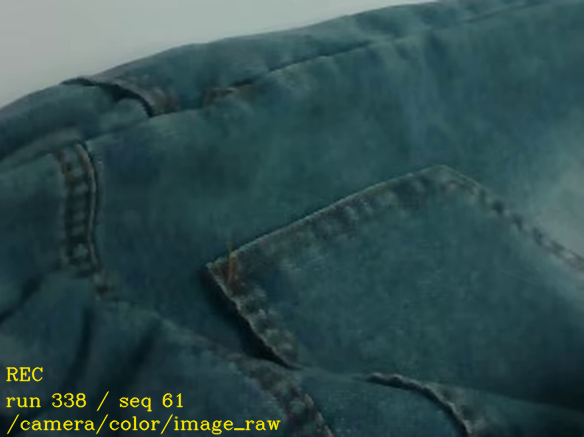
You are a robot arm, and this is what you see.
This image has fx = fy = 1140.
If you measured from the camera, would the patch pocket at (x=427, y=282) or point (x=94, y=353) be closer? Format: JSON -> {"estimate": "point (x=94, y=353)"}
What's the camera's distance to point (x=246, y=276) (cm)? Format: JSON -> {"estimate_cm": 32.0}
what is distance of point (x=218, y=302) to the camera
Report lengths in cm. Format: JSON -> {"estimate_cm": 31.1}
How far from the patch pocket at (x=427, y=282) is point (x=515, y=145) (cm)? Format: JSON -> {"estimate_cm": 8.5}
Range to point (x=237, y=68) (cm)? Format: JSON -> {"estimate_cm": 34.3}
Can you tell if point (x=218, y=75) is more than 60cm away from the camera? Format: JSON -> {"estimate": false}
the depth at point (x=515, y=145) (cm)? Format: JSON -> {"estimate_cm": 41.4}
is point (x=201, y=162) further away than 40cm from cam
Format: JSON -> {"estimate": false}
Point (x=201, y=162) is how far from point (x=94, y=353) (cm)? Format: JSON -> {"estimate_cm": 8.0}
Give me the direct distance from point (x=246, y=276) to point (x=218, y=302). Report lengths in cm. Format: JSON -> {"estimate_cm": 1.3}
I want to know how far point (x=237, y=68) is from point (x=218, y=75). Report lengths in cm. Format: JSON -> {"estimate_cm": 0.9}
